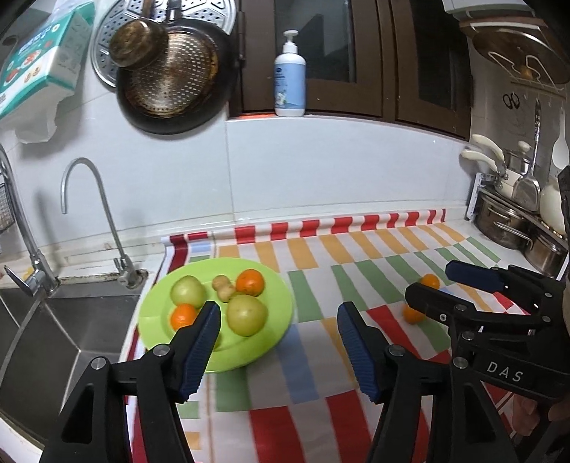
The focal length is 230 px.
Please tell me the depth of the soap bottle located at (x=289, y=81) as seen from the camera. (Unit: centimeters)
about 37.1 centimeters
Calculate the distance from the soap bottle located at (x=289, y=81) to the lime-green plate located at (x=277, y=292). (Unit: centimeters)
about 37.6 centimeters
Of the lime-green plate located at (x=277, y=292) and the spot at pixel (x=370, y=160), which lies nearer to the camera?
the lime-green plate located at (x=277, y=292)
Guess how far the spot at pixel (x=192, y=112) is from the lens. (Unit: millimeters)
about 330 millimeters
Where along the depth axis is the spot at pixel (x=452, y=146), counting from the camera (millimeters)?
about 493 millimeters
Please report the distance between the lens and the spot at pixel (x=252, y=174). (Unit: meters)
about 0.439 meters
